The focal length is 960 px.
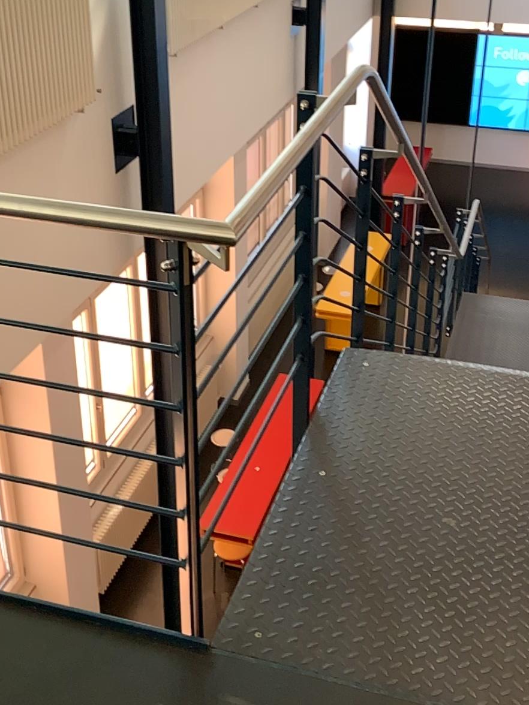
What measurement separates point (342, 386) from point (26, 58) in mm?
2458

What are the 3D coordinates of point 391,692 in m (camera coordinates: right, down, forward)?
(0.26, 0.68, 2.00)

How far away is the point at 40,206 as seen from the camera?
1645 mm

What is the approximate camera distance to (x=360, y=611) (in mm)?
2183

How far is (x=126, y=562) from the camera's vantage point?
7.12ft

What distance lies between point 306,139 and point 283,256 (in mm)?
423

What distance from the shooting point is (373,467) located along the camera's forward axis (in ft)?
8.62

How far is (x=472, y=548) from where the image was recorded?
235 cm

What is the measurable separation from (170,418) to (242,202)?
0.47 m

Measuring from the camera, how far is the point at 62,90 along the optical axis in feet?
15.5

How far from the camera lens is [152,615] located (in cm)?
215

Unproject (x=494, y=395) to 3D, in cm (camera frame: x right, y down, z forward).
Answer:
(71, 13, 295)

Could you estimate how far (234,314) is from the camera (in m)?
2.12

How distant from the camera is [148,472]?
7.08 feet

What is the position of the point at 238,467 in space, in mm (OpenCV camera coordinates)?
(-63, 275, 2352)
